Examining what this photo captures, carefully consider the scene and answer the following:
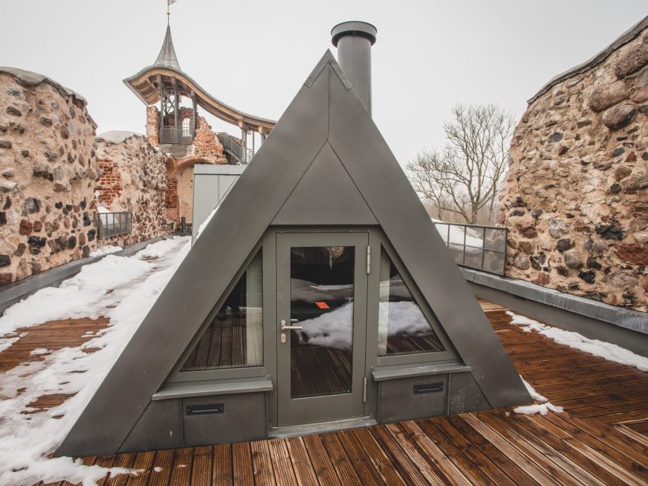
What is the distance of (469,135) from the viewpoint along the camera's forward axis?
49.6 feet

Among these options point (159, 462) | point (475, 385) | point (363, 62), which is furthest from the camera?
point (363, 62)

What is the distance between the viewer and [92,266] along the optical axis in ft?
20.2

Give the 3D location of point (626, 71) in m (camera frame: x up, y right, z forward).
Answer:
(2.03, 3.57, 3.97)

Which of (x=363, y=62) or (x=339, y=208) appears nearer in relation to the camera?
(x=339, y=208)

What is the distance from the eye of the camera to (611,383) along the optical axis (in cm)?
327

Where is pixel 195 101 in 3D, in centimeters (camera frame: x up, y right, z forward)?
(861, -784, 1909)

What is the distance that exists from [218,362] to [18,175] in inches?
197

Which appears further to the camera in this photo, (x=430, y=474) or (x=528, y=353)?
(x=528, y=353)

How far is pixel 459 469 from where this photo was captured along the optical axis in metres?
2.12

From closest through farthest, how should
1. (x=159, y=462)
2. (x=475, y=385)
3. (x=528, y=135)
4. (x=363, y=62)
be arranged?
(x=159, y=462)
(x=475, y=385)
(x=363, y=62)
(x=528, y=135)

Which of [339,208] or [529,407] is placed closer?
[339,208]

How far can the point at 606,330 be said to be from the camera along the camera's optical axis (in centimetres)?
416

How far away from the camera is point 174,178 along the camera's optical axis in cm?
1449

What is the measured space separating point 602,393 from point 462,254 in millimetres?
3806

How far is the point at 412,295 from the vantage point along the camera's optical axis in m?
2.52

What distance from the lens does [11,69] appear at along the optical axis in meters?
4.61

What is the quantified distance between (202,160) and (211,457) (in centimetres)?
1544

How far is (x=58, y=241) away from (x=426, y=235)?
20.6ft

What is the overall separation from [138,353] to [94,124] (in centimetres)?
686

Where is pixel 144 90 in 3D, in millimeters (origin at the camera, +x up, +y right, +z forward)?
(9732, -11423, 19730)

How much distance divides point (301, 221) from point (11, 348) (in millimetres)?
3784

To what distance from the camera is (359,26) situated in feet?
11.9
